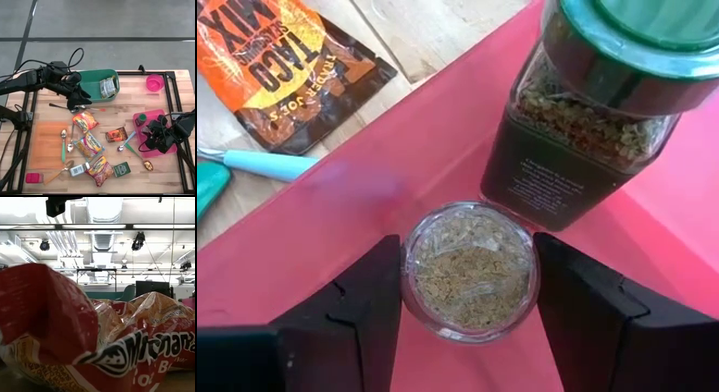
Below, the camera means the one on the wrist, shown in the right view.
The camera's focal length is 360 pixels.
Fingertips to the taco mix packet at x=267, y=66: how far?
around 15.4 cm

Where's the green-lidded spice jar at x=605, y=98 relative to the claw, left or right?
right

